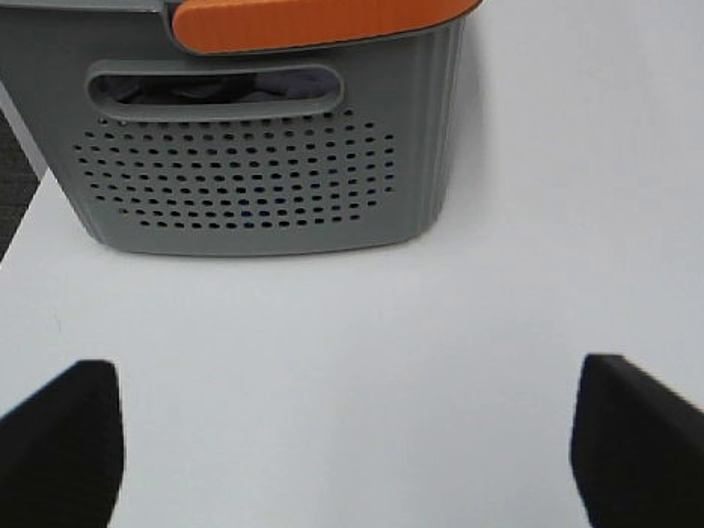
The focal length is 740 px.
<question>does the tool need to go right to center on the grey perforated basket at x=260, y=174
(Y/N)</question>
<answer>N</answer>
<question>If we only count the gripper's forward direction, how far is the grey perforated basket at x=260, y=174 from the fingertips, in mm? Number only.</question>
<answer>277</answer>
